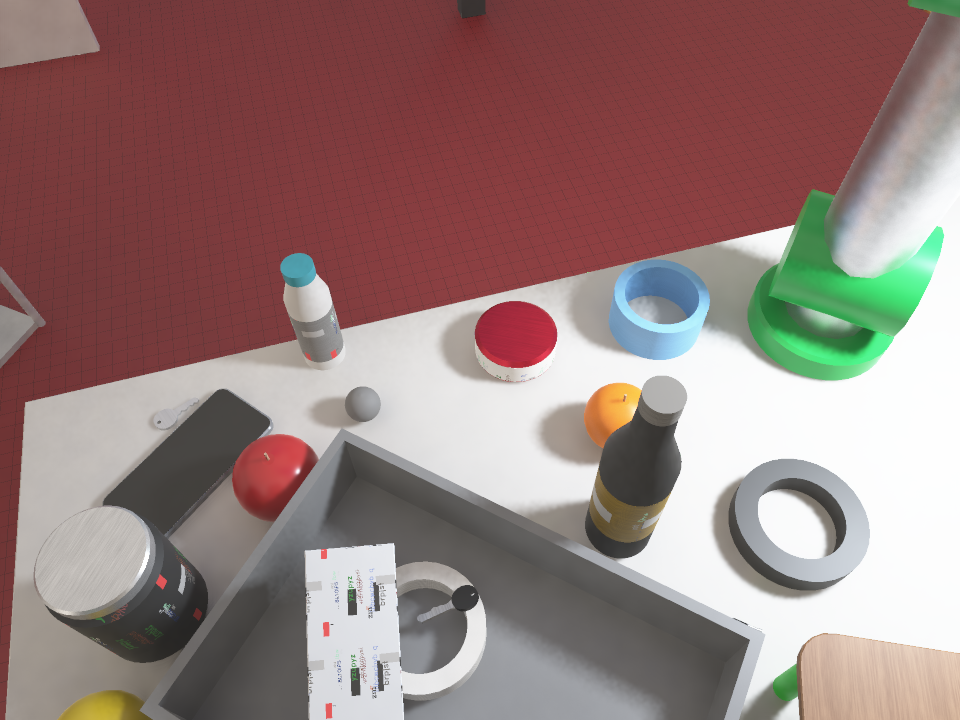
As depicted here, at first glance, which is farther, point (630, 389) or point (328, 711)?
point (630, 389)

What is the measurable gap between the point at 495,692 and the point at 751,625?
8.76 inches

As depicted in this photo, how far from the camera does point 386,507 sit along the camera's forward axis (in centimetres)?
71.0

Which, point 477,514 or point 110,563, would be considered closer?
point 110,563

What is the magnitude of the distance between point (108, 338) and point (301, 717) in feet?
4.735

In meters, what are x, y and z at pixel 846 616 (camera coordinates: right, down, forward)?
(0.312, 0.218, 0.651)

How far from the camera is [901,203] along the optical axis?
1.970 feet

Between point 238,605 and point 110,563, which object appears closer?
point 110,563

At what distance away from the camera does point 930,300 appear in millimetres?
840

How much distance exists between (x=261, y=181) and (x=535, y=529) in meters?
1.731

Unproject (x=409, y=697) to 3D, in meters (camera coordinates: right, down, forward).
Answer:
(-0.056, 0.269, 0.609)

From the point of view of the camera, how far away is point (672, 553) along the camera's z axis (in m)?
0.684

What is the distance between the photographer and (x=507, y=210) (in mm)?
2022

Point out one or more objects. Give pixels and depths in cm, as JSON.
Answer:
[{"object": "jar", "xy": [121, 584], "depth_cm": 54.1}, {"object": "ball", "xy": [362, 404], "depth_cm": 73.8}]

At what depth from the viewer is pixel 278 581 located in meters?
0.658

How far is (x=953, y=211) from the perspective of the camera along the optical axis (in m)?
0.915

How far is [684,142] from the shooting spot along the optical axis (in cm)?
216.2

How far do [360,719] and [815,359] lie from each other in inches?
21.24
